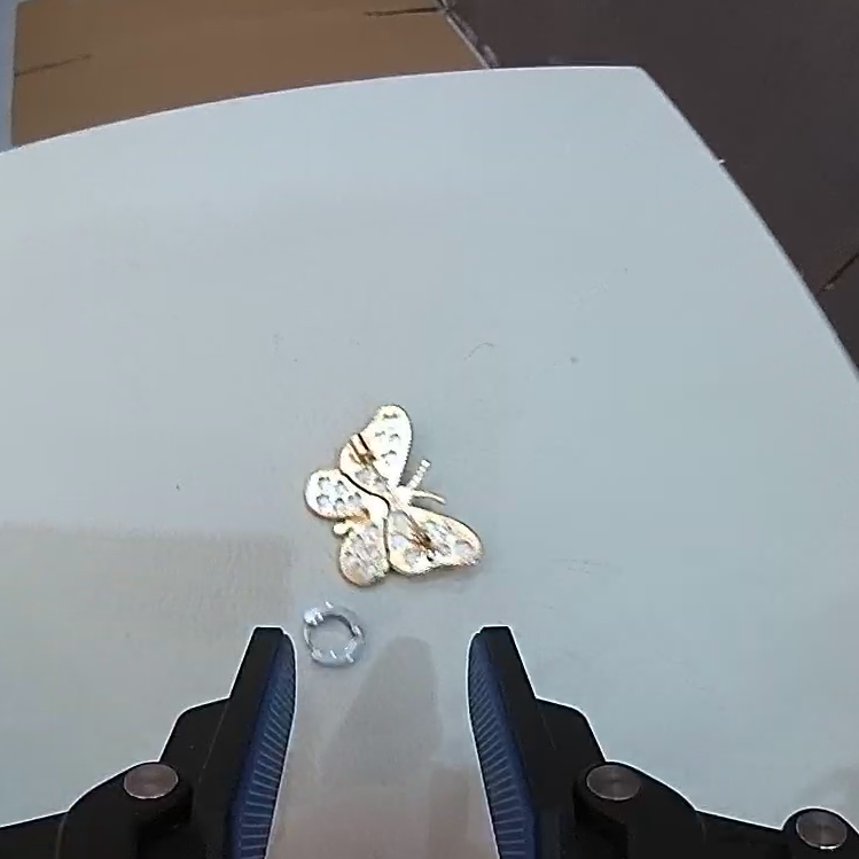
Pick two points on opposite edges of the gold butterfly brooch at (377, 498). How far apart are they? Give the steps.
Real size ≈ 3.5 cm
Edges: (346, 443), (422, 576)
Size in pixels = sqrt((422 - 346)^2 + (576 - 443)^2) = 153 px
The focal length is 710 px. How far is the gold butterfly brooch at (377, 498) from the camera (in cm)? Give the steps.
Distance from the camera = focal length * real size / size in pixels = 710 * 3.5 / 153 = 16.2 cm
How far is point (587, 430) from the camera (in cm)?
17.9
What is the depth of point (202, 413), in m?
0.168
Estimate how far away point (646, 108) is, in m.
0.239
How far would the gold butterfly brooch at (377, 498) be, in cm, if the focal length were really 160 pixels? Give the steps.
Distance from the camera = focal length * real size / size in pixels = 160 * 3.5 / 153 = 3.7 cm
